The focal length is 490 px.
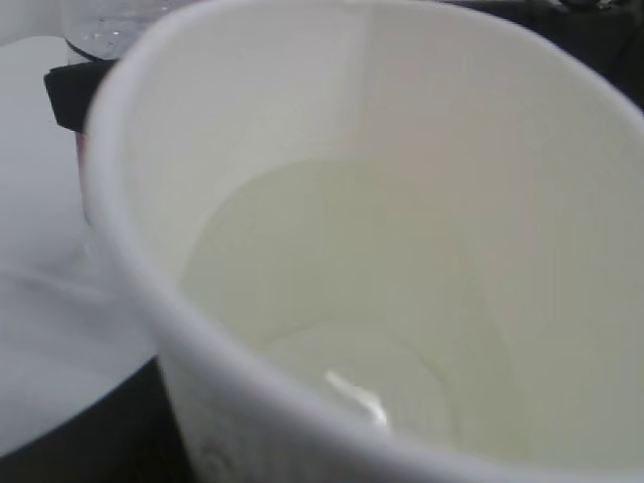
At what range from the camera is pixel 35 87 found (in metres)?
0.364

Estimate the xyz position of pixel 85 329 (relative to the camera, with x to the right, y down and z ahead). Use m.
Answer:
(-0.102, 0.045, 0.215)

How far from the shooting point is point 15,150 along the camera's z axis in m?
0.301

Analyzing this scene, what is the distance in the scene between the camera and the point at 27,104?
13.54 inches

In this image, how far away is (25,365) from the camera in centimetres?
19.8

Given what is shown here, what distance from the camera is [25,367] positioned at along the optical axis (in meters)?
0.197

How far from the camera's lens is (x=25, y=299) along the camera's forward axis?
0.726 feet

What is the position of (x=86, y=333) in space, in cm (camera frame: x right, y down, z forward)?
(-10.1, 4.7, 21.4)

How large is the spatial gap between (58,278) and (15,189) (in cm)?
7.6

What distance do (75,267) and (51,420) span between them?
3.12 inches

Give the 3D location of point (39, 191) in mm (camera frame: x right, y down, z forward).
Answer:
(-157, -18, 277)

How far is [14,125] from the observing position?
32.1 cm

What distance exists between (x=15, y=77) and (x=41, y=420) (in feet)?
0.942

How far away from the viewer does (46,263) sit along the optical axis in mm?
239

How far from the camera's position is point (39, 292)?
0.226 metres
